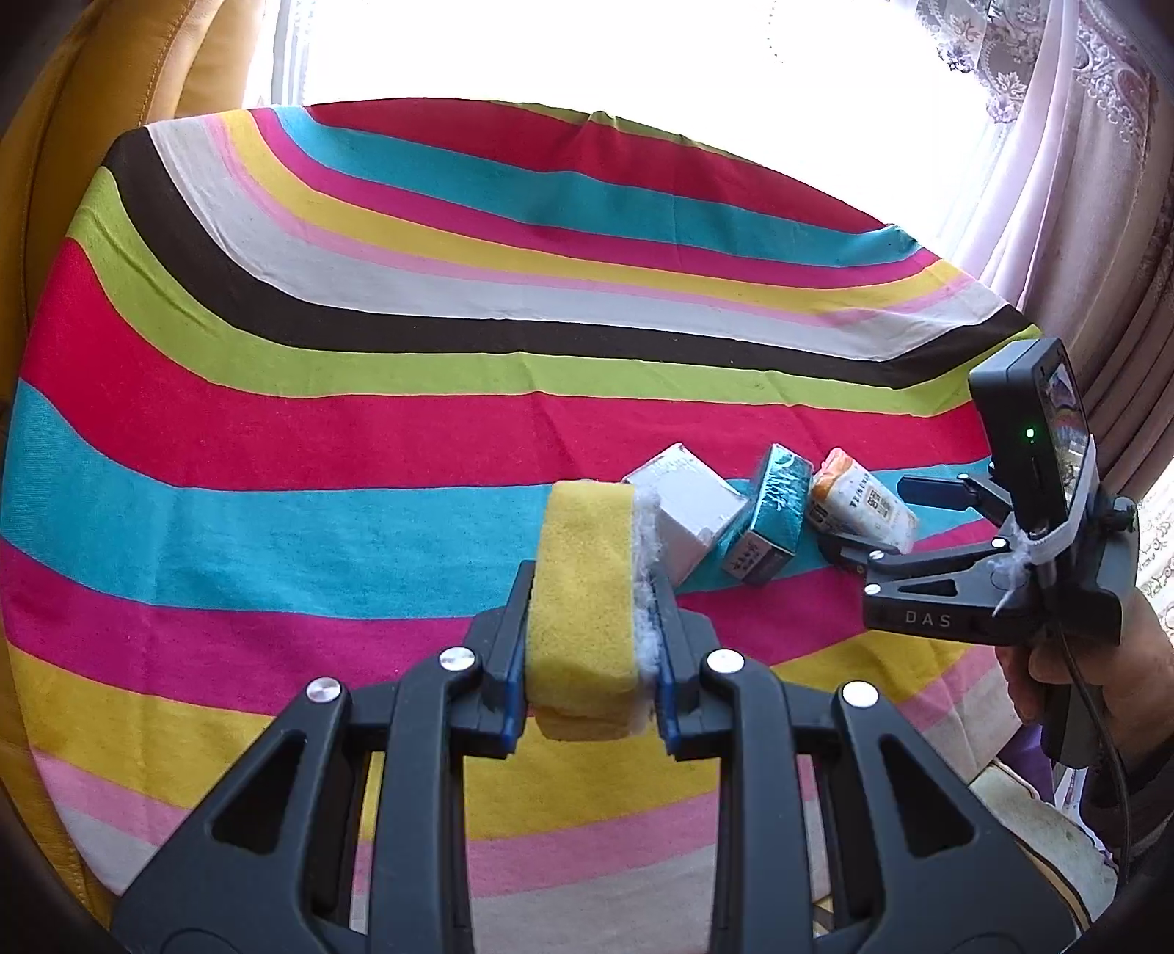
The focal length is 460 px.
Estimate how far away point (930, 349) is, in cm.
39.9
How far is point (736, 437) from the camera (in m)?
0.276
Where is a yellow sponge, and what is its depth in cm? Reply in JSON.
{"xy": [585, 690], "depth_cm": 8.2}
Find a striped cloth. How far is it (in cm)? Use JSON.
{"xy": [328, 346], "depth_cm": 24.4}
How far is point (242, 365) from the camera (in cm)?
20.6
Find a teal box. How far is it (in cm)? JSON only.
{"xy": [768, 541], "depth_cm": 18.2}
